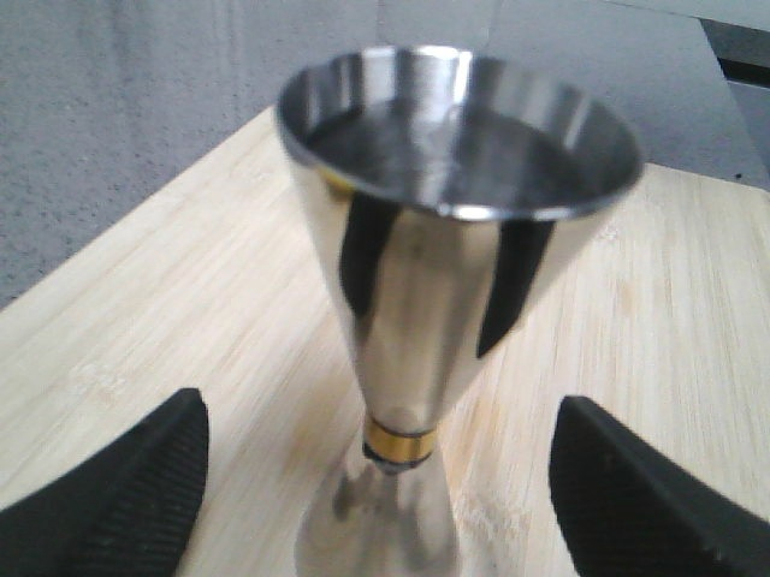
left or right of the gripper, the jigger near <455, 173>?

right

How much up or down, in gripper terms, separates the jaws' aim from the jigger near <455, 173> in cm? No need to be exact.

5 centimeters up

